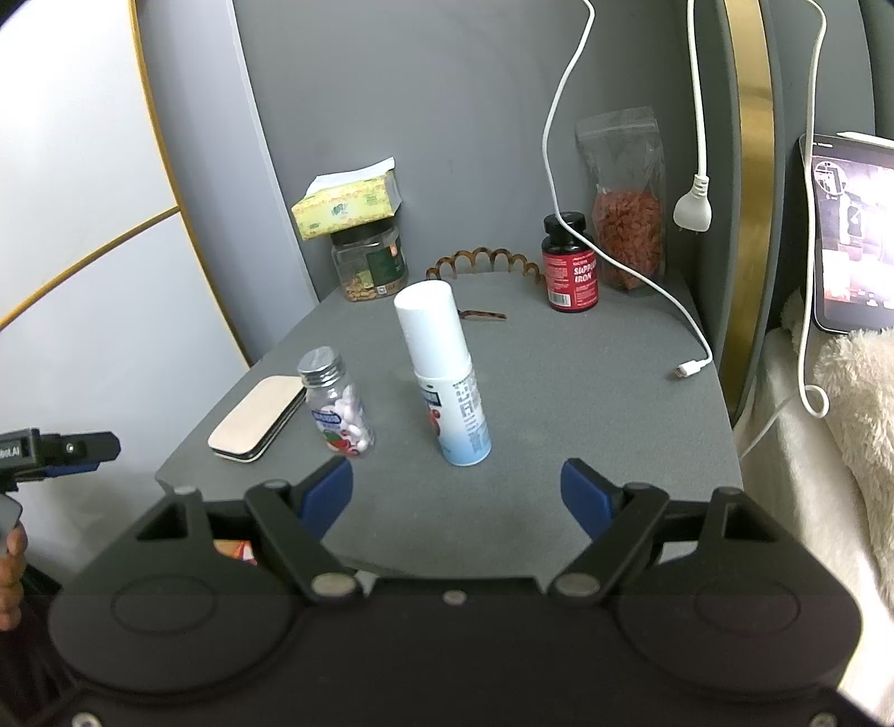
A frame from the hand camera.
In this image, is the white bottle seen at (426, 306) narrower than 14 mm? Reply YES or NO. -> NO
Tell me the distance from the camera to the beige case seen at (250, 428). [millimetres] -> 331 mm
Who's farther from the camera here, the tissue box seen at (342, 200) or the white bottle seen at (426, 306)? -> the tissue box
